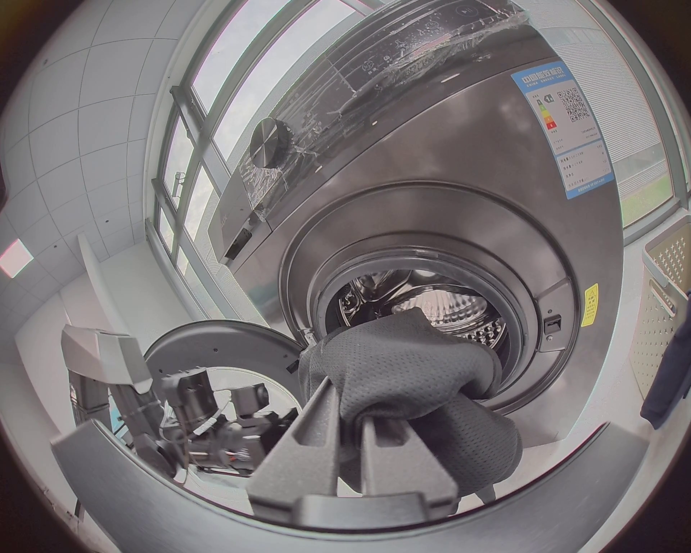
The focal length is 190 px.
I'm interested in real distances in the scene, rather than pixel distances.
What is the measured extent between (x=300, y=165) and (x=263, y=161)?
0.045 meters

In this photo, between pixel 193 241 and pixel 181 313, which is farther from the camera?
pixel 181 313

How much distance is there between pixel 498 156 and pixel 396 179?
3.46 inches

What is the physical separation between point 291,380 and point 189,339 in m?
0.202

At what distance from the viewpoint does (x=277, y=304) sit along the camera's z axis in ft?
1.124

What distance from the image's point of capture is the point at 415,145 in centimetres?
12.8

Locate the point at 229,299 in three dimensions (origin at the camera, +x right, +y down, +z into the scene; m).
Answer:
(-1.601, 0.312, 2.321)

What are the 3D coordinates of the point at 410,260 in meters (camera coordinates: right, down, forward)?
(0.066, -0.016, 0.184)

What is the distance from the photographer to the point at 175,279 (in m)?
2.831

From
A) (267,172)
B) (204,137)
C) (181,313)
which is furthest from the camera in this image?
(181,313)

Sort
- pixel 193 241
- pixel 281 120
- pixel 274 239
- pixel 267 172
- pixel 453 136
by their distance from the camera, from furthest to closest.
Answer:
pixel 193 241
pixel 274 239
pixel 267 172
pixel 281 120
pixel 453 136

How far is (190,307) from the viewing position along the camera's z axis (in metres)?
2.957

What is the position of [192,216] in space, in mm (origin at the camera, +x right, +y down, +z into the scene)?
(-1878, -735, 1829)

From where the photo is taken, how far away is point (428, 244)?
6.86 inches

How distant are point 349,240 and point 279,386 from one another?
30.5 centimetres

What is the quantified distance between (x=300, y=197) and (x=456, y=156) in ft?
0.531

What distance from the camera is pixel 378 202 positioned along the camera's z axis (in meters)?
0.173

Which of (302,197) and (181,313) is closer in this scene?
(302,197)

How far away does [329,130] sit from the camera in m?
0.143

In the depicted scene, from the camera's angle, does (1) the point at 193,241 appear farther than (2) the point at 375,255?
Yes

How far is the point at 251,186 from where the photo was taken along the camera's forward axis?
0.222 metres

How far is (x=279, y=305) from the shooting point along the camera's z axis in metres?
0.339

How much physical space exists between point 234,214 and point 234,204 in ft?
0.055
